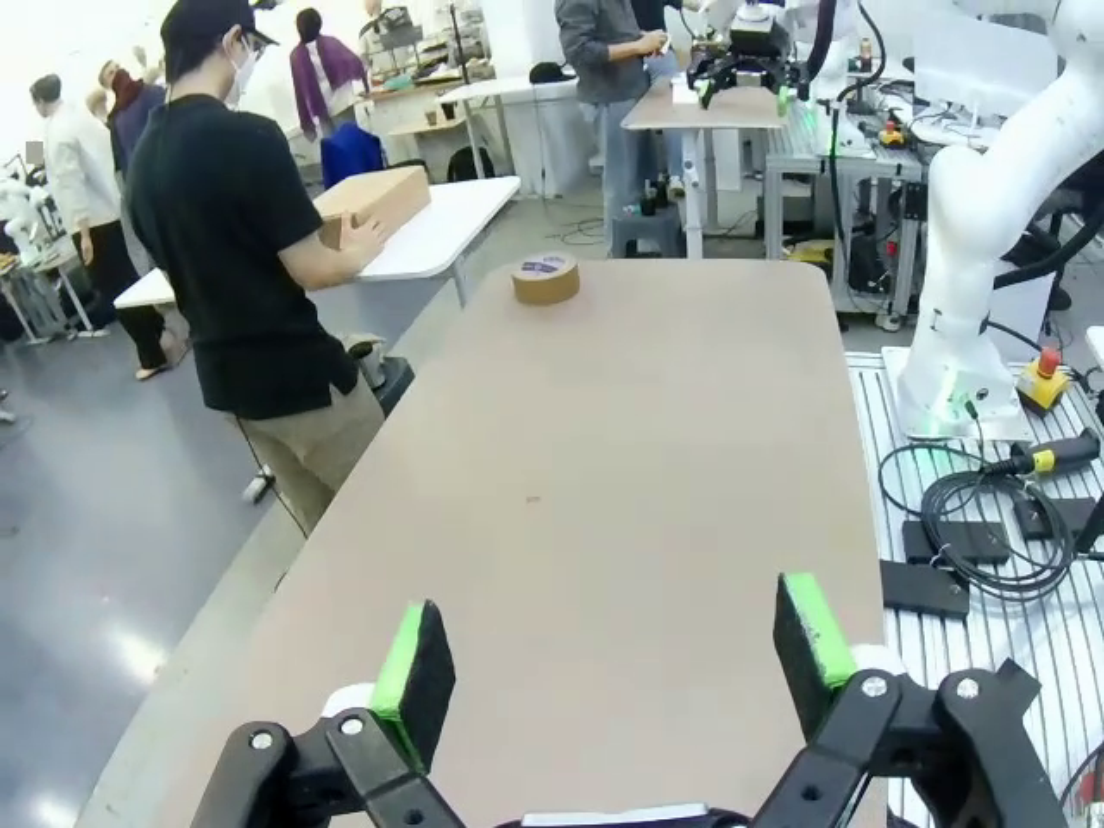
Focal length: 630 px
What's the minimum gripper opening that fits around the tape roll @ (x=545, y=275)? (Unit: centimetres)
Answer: 10.3 centimeters.
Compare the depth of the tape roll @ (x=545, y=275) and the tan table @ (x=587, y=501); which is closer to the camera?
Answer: The tan table.
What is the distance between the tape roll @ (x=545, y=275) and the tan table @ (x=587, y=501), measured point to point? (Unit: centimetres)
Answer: 44.2 centimeters.
